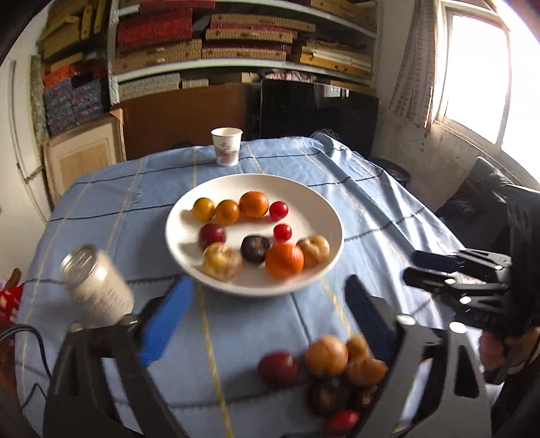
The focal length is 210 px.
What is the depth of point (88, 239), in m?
0.273
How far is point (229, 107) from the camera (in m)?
1.131
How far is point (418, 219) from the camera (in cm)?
37.7
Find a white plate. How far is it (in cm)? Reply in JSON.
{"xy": [317, 202], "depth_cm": 35.5}
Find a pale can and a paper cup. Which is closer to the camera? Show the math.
Pale can: pixel (97, 286), depth ~ 14.5 cm
Paper cup: pixel (226, 146), depth ~ 45.8 cm
Compare the depths: 14.5 < 45.8
Closer to the camera: pale can
